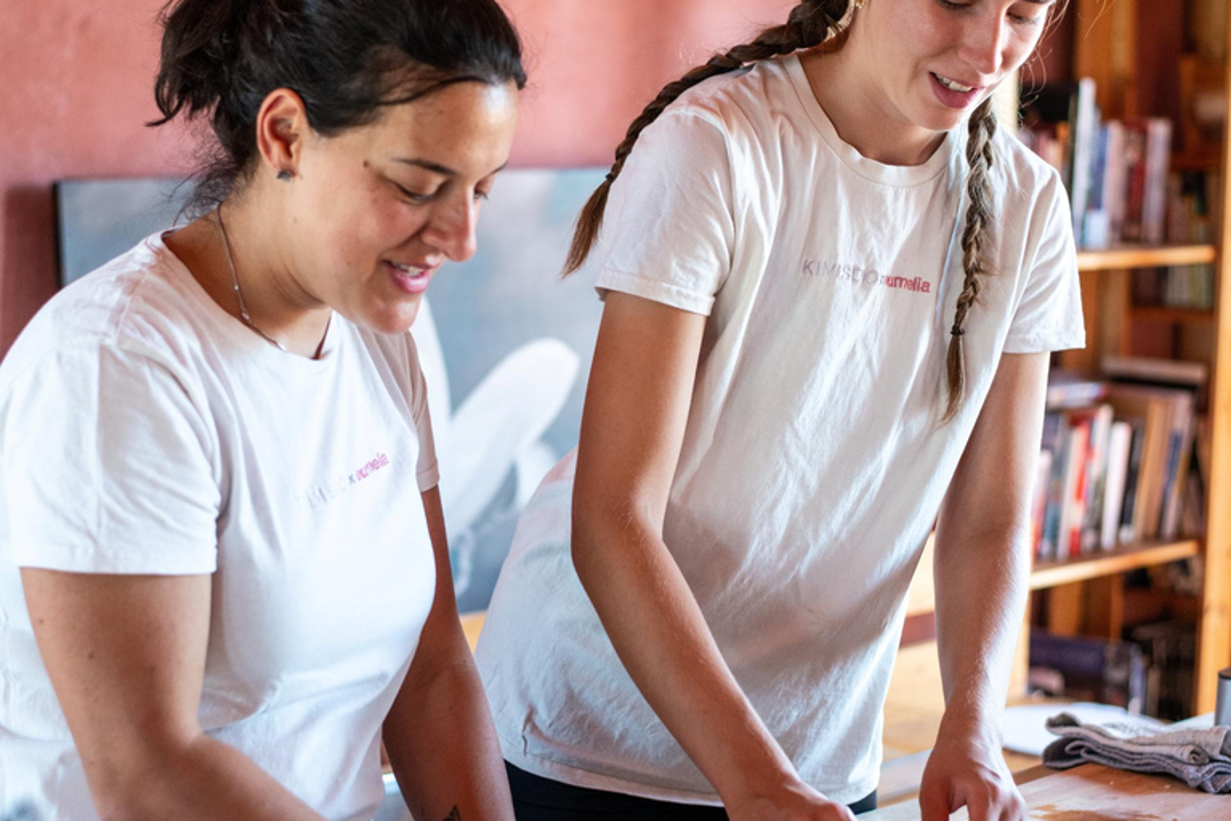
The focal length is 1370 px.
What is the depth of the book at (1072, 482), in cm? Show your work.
Edge pixels: (1079, 421), (1067, 557)
Real span ≈ 31.8 cm
Span in pixels = √((1079 − 1067)² + (557 − 421)²) = 137 px
Distance = focal length × real span ÷ span in pixels = 1370 × 31.8 ÷ 137 = 318.0 cm
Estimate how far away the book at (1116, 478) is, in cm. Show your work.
Edge pixels: (1122, 421), (1106, 550)
Real span ≈ 30.9 cm
Span in pixels = √((1122 − 1106)² + (550 − 421)²) = 130 px
Distance = focal length × real span ÷ span in pixels = 1370 × 30.9 ÷ 130 = 325.6 cm
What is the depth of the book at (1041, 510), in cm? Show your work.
Edge pixels: (1046, 448), (1032, 557)
Real span ≈ 25.2 cm
Span in pixels = √((1046 − 1032)² + (557 − 448)²) = 110 px
Distance = focal length × real span ÷ span in pixels = 1370 × 25.2 ÷ 110 = 313.9 cm
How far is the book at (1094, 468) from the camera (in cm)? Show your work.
Edge pixels: (1102, 403), (1091, 551)
Real span ≈ 34.8 cm
Span in pixels = √((1102 − 1091)² + (551 − 403)²) = 148 px
Distance = focal length × real span ÷ span in pixels = 1370 × 34.8 ÷ 148 = 322.1 cm
